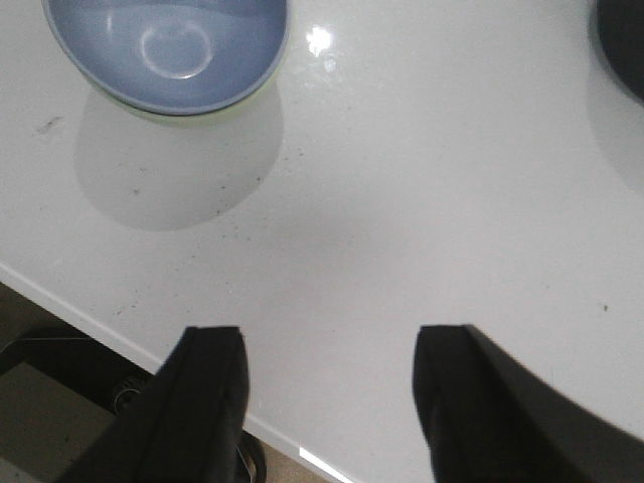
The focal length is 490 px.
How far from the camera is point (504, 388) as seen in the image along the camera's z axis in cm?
8.6

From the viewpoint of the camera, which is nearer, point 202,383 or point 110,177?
point 202,383

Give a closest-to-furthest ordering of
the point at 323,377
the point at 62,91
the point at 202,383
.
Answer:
the point at 202,383 → the point at 323,377 → the point at 62,91

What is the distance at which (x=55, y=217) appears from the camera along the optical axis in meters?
0.330

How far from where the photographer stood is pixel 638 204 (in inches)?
14.47

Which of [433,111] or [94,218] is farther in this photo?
[433,111]

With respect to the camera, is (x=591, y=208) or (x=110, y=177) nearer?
(x=110, y=177)

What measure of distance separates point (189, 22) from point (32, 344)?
85.5cm

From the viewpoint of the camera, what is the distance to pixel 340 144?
357 millimetres

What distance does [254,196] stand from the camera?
344 millimetres

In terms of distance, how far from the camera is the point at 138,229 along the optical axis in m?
0.333

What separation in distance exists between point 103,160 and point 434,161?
0.232 metres

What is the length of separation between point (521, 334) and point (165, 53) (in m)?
0.311

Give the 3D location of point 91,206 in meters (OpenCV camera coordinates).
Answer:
(-0.152, -0.015, 0.333)

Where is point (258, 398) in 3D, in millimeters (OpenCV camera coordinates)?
(-39, 108, 318)

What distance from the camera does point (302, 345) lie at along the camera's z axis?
0.327m

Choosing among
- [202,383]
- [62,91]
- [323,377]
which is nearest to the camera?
[202,383]

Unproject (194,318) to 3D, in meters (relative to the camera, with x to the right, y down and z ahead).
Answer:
(-0.081, 0.058, 0.325)

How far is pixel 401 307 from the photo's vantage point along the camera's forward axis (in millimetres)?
338

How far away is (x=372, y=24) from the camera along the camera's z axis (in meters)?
0.378

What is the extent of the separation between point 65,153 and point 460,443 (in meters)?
0.335

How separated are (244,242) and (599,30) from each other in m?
0.315

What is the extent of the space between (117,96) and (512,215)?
0.271 metres
